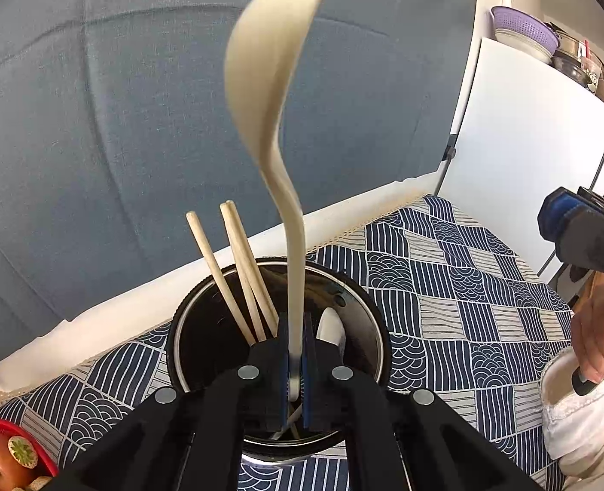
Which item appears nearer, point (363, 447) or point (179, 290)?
point (363, 447)

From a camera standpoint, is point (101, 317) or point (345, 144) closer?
point (101, 317)

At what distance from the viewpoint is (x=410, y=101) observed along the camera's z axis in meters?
0.43

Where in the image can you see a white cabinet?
(529,147)

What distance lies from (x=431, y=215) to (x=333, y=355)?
1.643ft

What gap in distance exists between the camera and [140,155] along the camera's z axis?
0.674 feet

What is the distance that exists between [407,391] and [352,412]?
24.0 cm

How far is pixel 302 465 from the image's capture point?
0.583ft

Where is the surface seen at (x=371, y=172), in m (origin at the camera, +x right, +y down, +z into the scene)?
(0.135, -0.141, 0.487)

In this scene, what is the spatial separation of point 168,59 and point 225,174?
14.8cm

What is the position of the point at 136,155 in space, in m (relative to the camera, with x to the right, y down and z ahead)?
(-0.154, -0.086, 0.202)

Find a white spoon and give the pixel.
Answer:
(329, 328)

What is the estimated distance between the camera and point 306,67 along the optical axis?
10.23 inches

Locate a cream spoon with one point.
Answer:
[269, 82]

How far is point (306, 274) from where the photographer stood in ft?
0.49

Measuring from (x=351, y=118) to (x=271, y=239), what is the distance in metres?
0.22

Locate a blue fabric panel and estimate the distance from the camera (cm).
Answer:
(121, 125), 17.5 cm

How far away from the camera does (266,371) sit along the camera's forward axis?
0.08 m

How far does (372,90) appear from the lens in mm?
348

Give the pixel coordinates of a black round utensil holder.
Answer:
[189, 318]

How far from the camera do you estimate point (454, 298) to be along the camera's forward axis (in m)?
0.35

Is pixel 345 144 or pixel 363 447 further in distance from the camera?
pixel 345 144
